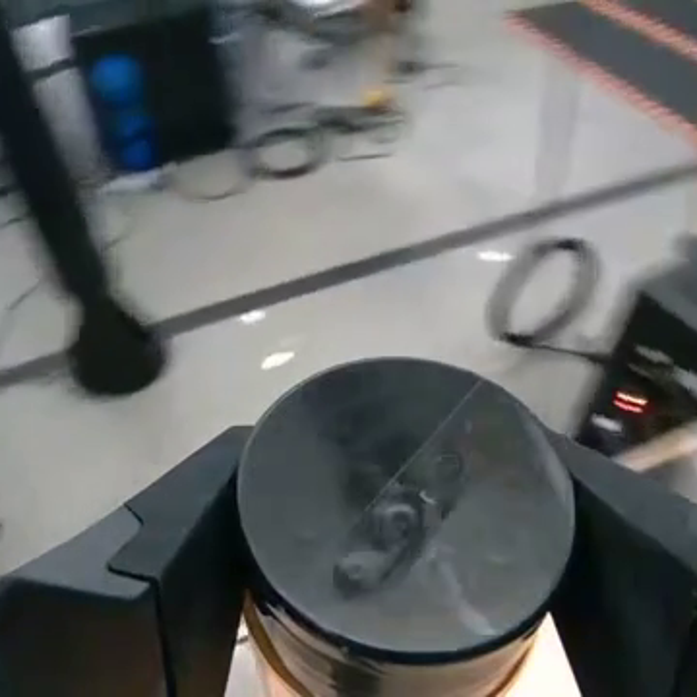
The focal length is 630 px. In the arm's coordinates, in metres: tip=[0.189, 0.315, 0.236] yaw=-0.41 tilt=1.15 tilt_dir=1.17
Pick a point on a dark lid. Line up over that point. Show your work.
Dark lid: pixel (405, 508)
Going straight down, the gripper lands at: (380, 464)
Offset right in the image ≈ 0.001 m
Offset up in the image ≈ -0.022 m
Image right, in the arm's axes = (cos(yaw), sin(yaw)) = (cos(-0.41), sin(-0.41)) = (0.917, -0.399)
Image up, in the arm's axes = (-sin(yaw), cos(yaw)) = (0.399, 0.917)
Move = offset right × image right + offset up × image up = 0.001 × (0.917, -0.399) + (-0.022) × (0.399, 0.917) = (-0.008, -0.021) m
Goal = tip + move = (0.189, 0.315) + (-0.008, -0.021) = (0.181, 0.294) m
Distance to move = √((-0.008)² + (-0.021)²) = 0.022 m
Lined up already (within 0.02 m)? 0.022 ≥ 0.02, so no
